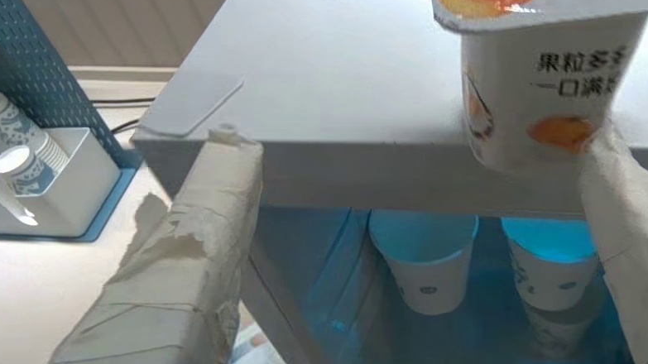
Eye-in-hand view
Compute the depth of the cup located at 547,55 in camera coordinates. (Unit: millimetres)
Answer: About 107 millimetres.
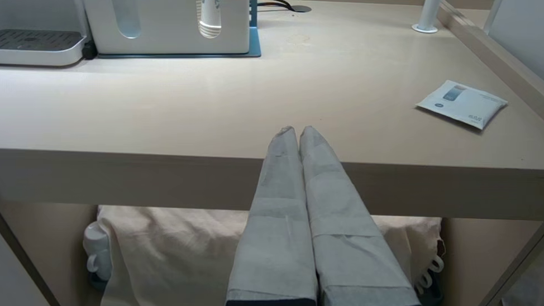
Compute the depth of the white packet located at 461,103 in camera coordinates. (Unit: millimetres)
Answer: About 566 millimetres.
